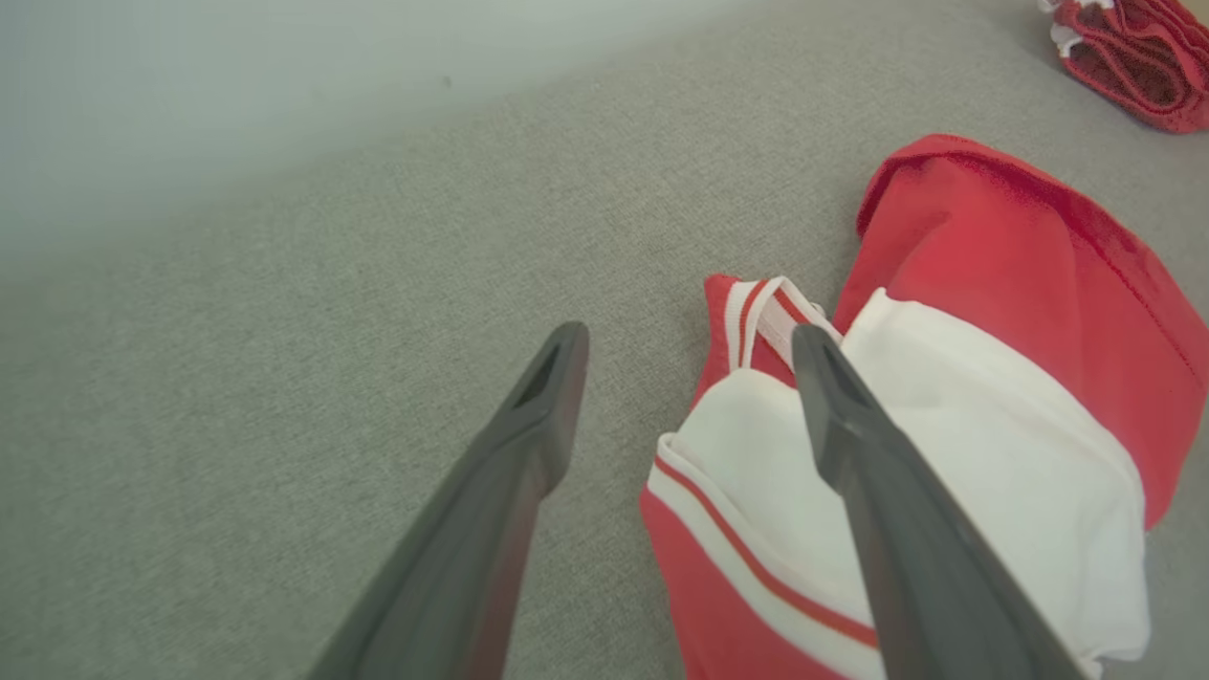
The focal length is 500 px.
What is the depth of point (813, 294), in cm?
22.0
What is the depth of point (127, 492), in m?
0.156
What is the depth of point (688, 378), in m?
0.195
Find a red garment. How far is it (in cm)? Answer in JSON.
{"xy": [993, 246], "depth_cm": 19.3}
